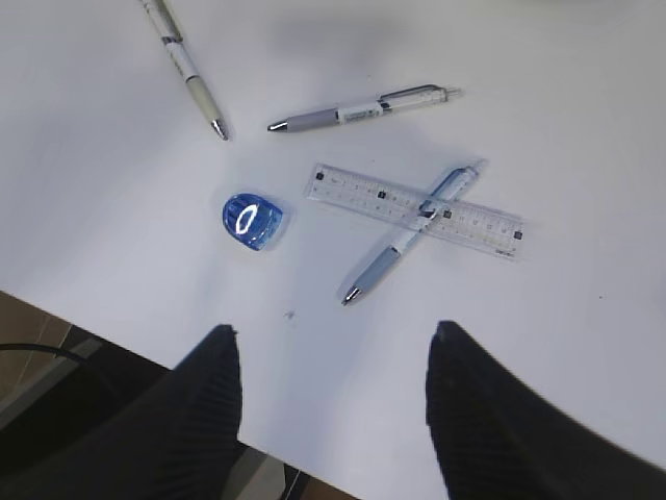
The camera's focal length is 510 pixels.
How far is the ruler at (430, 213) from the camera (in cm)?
37.0
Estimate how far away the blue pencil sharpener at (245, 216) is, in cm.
36.7
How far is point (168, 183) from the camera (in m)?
0.40
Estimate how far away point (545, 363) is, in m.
0.36
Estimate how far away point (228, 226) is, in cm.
36.9
